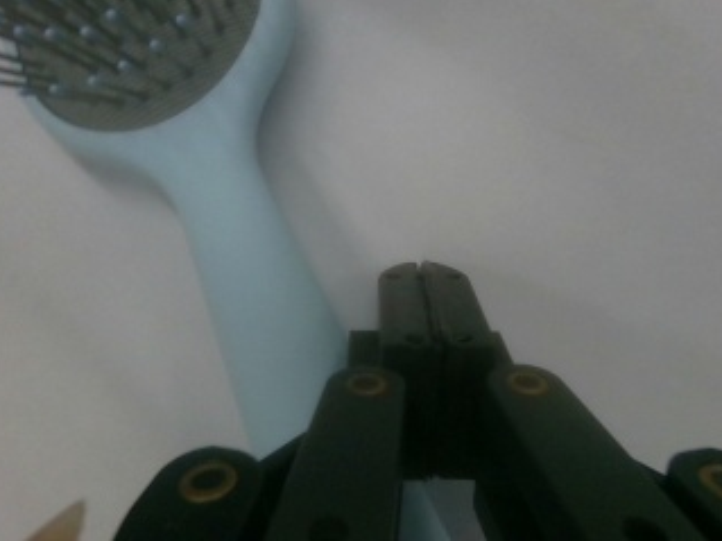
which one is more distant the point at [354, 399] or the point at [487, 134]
The point at [487, 134]

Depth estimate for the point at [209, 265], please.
11.0 centimeters

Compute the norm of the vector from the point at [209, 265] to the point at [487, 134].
8.6 centimeters

